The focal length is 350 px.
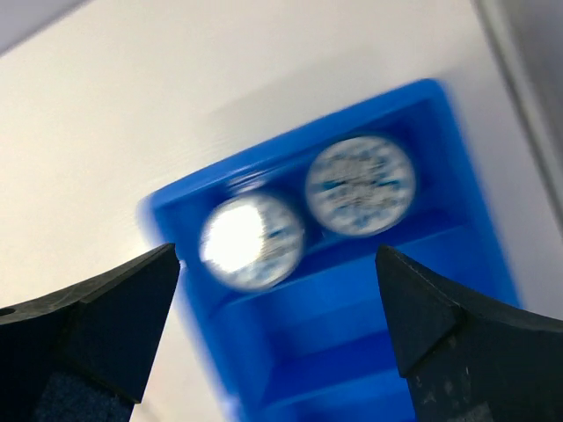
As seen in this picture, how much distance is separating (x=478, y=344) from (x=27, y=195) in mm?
401

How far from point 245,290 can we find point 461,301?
18.8 cm

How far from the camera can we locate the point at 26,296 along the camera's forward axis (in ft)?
1.153

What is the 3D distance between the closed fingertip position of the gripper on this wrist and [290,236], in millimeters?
73

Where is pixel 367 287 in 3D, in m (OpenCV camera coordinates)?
(0.065, 0.067, 0.289)

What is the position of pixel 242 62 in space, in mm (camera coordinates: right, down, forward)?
(-39, -121, 286)

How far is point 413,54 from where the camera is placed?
10.39 inches

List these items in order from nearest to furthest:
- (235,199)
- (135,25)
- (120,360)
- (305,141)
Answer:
(120,360) → (305,141) → (235,199) → (135,25)

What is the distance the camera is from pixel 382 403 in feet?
0.980

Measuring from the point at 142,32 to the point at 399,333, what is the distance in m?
0.313

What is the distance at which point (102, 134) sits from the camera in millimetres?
315

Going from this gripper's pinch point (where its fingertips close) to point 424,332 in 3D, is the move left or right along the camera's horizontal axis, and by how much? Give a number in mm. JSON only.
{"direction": "right", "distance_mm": 44}

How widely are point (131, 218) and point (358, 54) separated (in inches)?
9.66

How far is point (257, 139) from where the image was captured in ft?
0.958

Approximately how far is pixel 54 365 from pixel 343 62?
0.266 meters

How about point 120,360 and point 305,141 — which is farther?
point 305,141

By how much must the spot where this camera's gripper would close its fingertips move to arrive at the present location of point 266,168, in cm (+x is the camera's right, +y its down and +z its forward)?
(-0.9, -4.4, 6.9)

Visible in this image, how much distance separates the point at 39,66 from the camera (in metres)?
0.316

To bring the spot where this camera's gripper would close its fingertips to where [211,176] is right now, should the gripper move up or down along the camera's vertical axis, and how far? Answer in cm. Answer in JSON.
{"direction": "up", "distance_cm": 3.9}

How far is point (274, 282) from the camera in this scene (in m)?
0.227

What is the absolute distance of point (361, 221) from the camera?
21.2cm

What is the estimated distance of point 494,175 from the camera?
26.6 centimetres

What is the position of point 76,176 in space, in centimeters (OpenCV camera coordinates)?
(-20.2, -3.1, 32.5)

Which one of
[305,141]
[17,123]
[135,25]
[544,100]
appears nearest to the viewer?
[305,141]

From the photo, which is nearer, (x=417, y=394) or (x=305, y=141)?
(x=417, y=394)

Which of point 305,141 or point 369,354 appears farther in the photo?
point 369,354
